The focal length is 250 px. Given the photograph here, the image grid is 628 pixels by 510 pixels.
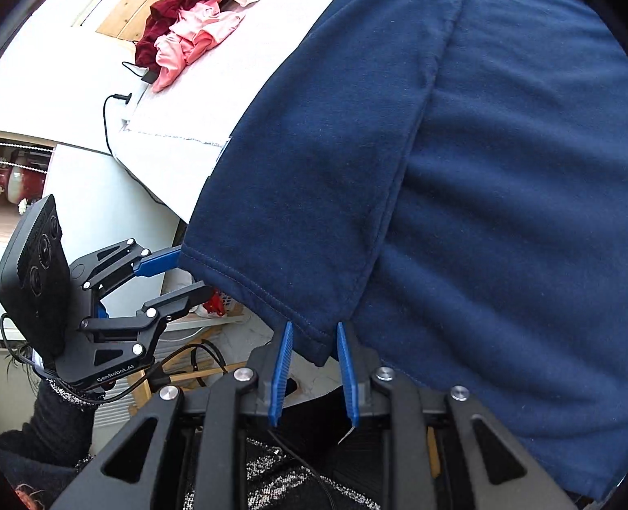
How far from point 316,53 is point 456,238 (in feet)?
0.515

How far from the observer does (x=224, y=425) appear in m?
0.054

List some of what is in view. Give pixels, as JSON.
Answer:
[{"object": "cable", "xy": [105, 124]}]

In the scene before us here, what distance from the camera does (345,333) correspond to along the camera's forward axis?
107 mm

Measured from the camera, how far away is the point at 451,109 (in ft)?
0.325

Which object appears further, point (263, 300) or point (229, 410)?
point (263, 300)

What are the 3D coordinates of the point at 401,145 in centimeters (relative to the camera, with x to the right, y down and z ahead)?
(4.3, -5.3, 10.8)

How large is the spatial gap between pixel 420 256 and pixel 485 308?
41 mm

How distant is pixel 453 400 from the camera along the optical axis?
0.060 m

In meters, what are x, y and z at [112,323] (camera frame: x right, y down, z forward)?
(-0.171, 0.058, 0.156)

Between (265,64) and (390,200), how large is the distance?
0.633 feet

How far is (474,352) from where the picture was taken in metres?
0.091

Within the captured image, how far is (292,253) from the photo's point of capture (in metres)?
0.134

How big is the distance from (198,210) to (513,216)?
0.182m

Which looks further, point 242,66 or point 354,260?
point 242,66

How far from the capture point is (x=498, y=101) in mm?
87

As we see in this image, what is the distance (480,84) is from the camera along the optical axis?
9.2 cm
